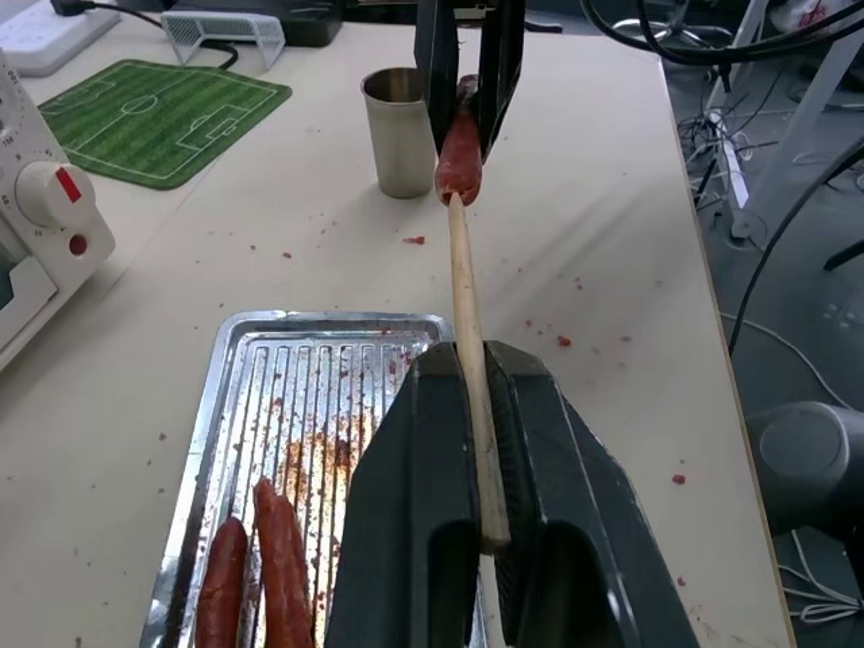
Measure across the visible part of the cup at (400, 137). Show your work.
Real size ≈ 9.5 cm
Endpoints: (388, 69), (412, 198)
Size in pixels = √((412 − 388)² + (198 − 69)²) = 131 px
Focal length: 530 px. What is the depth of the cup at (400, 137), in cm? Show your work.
Depth = focal length × real size ÷ size in pixels = 530 × 9.5 ÷ 131 = 38.4 cm
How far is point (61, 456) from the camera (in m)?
0.27
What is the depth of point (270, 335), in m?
0.31
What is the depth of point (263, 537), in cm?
22.4
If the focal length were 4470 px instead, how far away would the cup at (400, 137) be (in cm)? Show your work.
Depth = focal length × real size ÷ size in pixels = 4470 × 9.5 ÷ 131 = 324.2 cm
